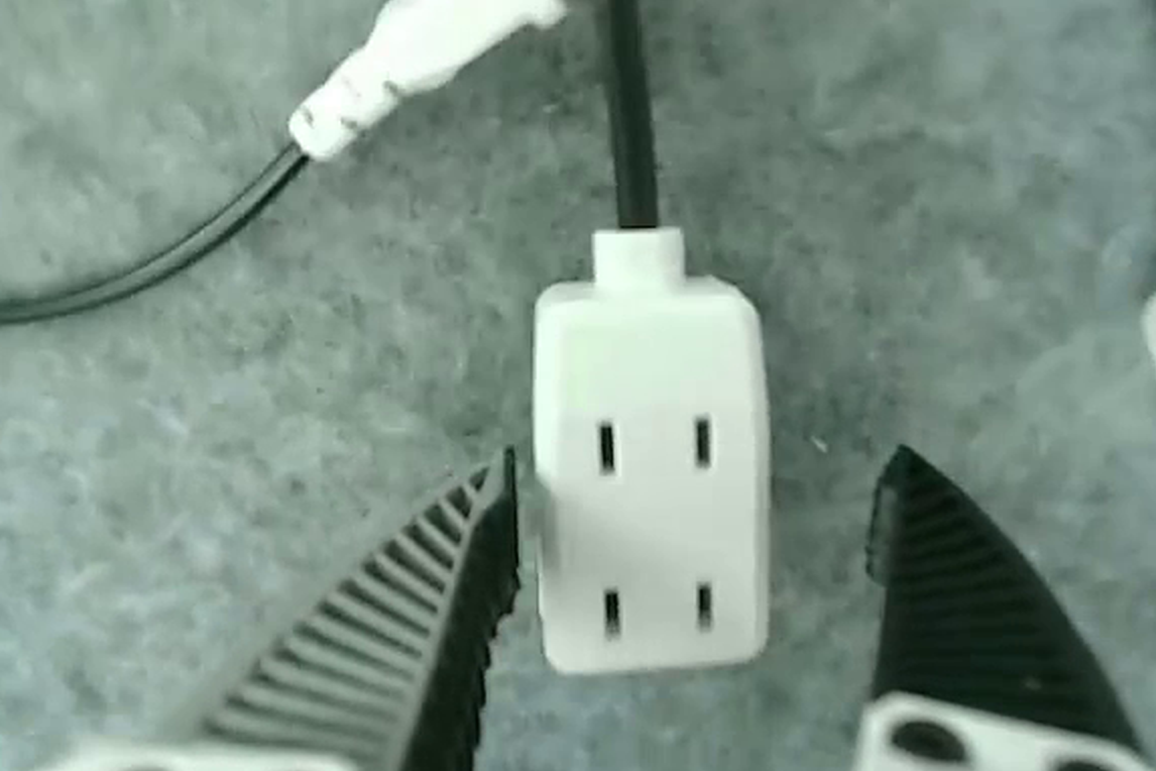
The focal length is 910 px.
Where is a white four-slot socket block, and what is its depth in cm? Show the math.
Pixel: (646, 457)
Edge pixels: (644, 231), (659, 667)
Apparent size = sqrt((659 - 644)^2 + (667 - 231)^2) = 436 px
True size ≈ 6.0 cm
Depth = focal length * true size / apparent size = 910 * 6.0 / 436 = 12.5 cm
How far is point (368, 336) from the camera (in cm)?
14.3
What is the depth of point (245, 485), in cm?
14.8
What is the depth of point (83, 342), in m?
0.142
